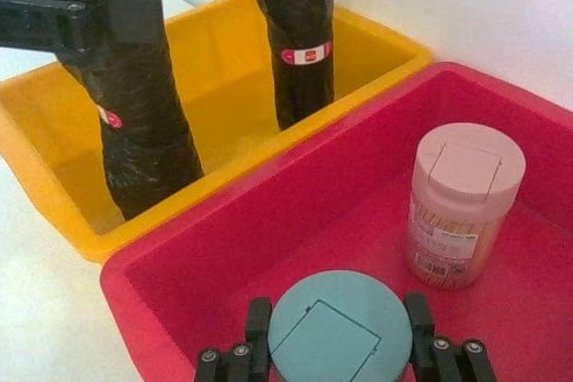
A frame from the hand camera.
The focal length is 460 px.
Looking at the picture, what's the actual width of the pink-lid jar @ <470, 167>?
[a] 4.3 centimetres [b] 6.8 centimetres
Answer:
[a]
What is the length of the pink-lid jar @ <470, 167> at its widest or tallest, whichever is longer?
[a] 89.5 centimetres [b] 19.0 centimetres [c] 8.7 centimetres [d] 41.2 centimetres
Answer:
[c]
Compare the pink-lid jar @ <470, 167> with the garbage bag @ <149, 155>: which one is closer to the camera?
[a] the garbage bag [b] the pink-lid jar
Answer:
[b]
